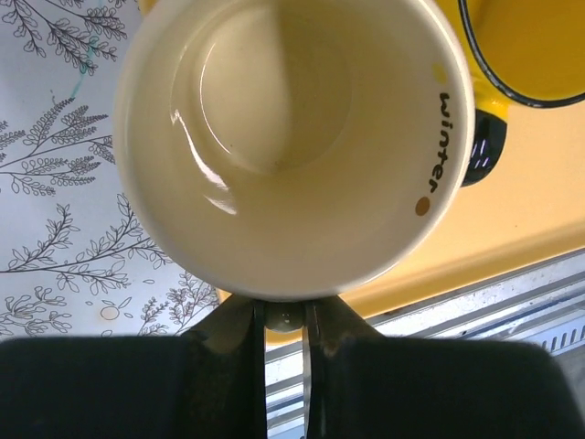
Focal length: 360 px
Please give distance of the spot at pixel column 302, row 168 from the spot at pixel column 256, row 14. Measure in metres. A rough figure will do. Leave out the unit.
0.05
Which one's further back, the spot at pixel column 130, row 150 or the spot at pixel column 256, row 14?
spot at pixel column 256, row 14
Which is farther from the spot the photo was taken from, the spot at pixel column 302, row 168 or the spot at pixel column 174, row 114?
spot at pixel column 302, row 168
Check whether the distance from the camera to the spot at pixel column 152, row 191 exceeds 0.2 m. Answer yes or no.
no
